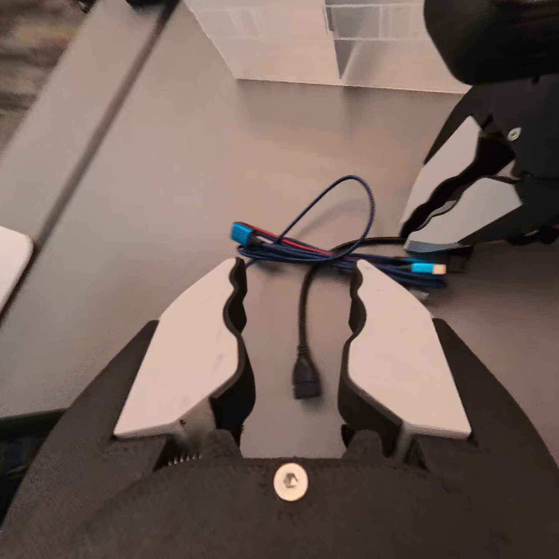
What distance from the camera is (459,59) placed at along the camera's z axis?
8.2 centimetres

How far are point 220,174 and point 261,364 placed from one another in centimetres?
20.3

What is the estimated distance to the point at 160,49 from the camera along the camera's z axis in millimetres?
411

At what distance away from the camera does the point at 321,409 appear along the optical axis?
0.219 meters

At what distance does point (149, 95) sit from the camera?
391 millimetres

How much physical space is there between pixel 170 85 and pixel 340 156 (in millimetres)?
260

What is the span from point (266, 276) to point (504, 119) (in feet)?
0.641

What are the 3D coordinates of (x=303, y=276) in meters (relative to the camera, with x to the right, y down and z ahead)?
(0.022, -0.002, 0.255)

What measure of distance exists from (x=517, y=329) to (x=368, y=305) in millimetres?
172

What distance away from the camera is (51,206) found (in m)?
0.388

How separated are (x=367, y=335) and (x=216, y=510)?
0.055 metres

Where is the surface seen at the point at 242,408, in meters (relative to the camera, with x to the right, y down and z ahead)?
(-0.009, 0.033, 0.074)

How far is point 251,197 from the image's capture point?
0.296 metres

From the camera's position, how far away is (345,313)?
234 millimetres

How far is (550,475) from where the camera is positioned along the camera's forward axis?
0.050 meters

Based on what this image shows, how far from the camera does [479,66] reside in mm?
81

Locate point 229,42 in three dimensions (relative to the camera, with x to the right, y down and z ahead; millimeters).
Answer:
(-48, -239, 297)

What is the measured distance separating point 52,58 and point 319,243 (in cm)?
259.9
